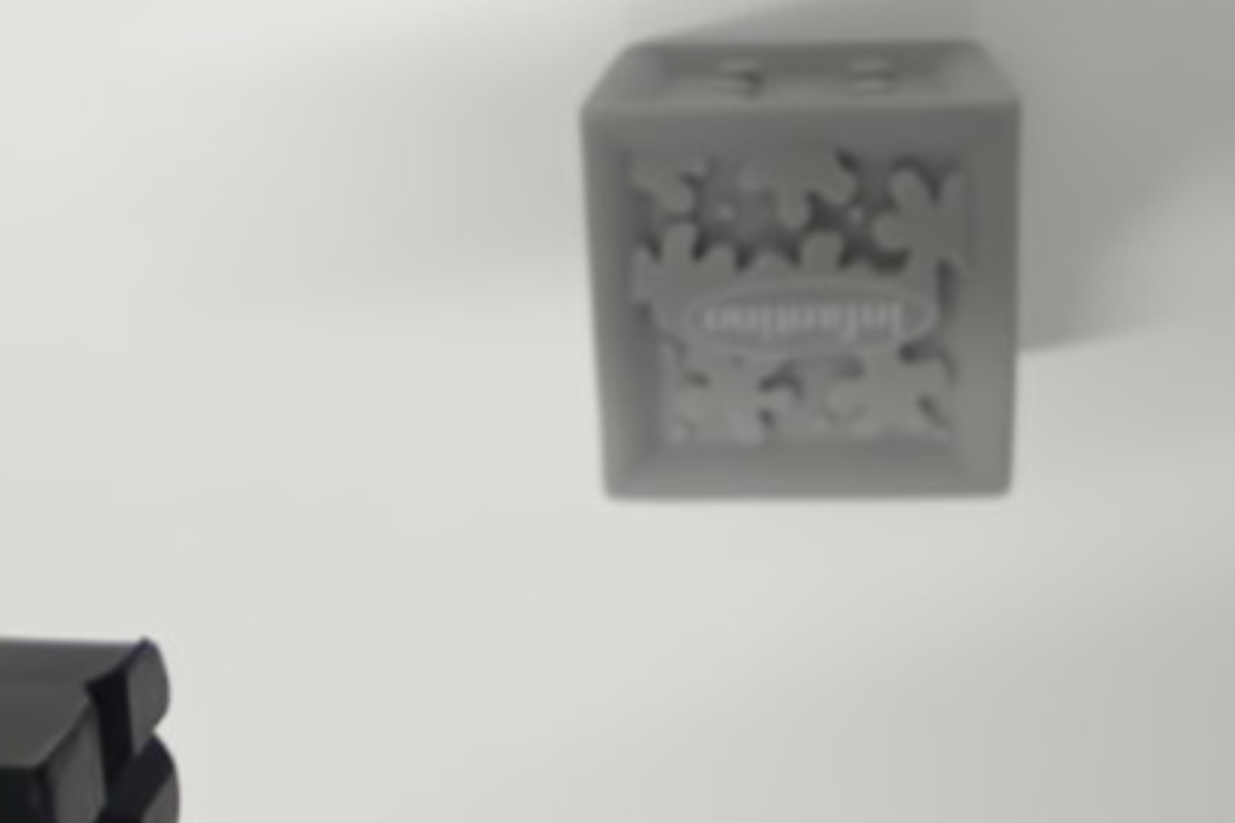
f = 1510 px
The grey cube near 806,213 appears at a camera distance of nineteen centimetres.
The span of the grey cube near 806,213 from edge to edge is five centimetres.
